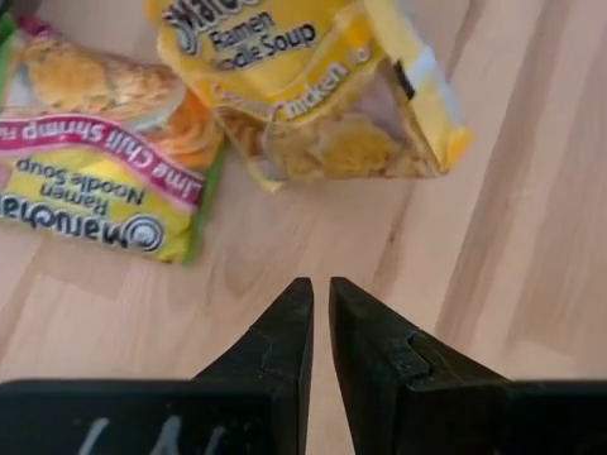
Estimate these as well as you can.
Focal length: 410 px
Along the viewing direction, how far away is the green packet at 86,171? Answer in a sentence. The distance from the camera to the green packet at 86,171 is 20.3 centimetres.
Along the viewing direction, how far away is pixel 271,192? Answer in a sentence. The distance from the camera to pixel 271,192 is 24.5 centimetres.
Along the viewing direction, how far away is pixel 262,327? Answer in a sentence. The distance from the camera to pixel 262,327 is 7.5 centimetres.
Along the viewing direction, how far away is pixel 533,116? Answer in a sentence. The distance from the camera to pixel 533,116 is 27.3 centimetres.
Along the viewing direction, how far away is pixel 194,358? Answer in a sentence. The distance from the camera to pixel 194,358 is 23.2 centimetres.
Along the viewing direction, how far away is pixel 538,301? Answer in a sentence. The distance from the camera to pixel 538,301 is 26.3 centimetres.
